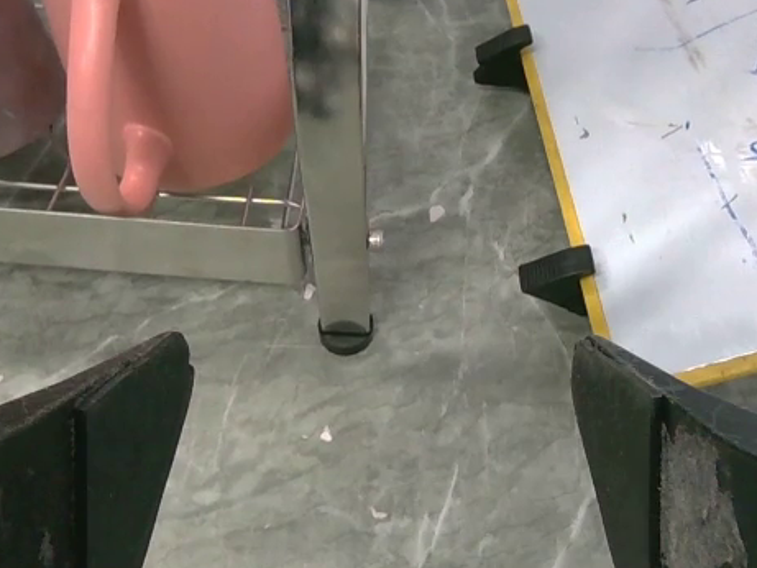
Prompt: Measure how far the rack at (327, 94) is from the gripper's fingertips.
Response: The fingertips are 69 mm from the rack at (327, 94).

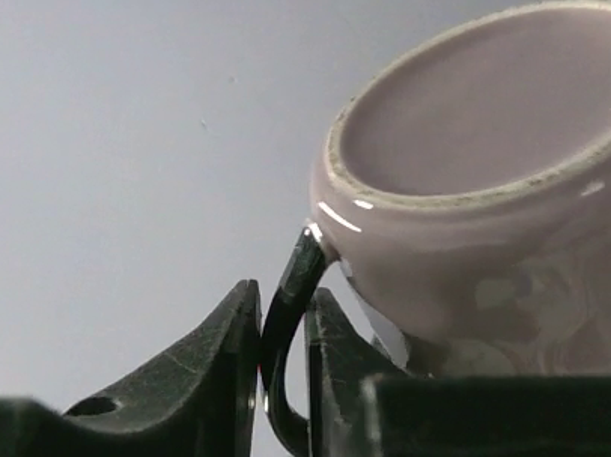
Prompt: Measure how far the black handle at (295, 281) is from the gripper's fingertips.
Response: The fingertips are 15 mm from the black handle at (295, 281).

